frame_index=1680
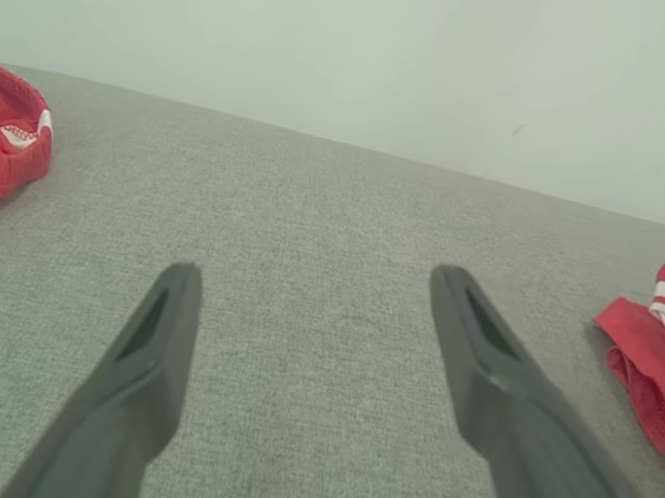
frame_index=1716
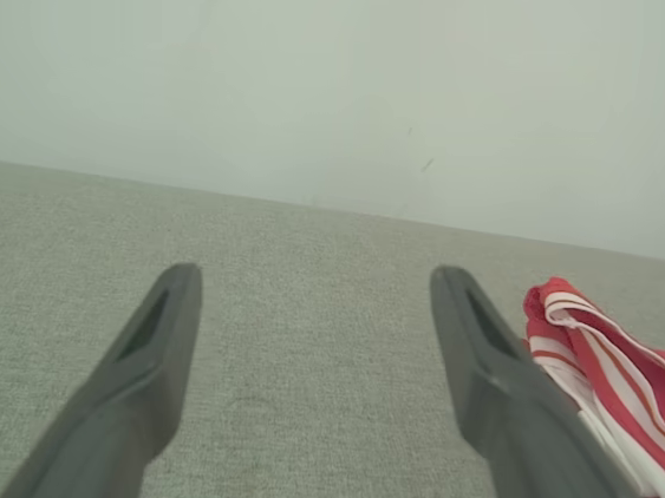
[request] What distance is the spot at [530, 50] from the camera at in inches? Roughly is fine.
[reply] Approx. 25 in
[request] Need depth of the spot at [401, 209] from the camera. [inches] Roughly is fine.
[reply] Approx. 27 in
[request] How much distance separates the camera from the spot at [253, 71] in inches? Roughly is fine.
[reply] Approx. 23 in
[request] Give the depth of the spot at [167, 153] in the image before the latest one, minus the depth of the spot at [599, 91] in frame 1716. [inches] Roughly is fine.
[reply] -12 in
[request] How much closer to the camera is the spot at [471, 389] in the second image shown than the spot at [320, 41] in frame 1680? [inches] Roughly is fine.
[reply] 20 in
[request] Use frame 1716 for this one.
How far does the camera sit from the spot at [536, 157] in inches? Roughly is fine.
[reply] Approx. 27 in
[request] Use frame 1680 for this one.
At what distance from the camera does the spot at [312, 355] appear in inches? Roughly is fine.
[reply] Approx. 9 in
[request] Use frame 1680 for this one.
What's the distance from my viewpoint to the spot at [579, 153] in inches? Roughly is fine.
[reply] Approx. 27 in
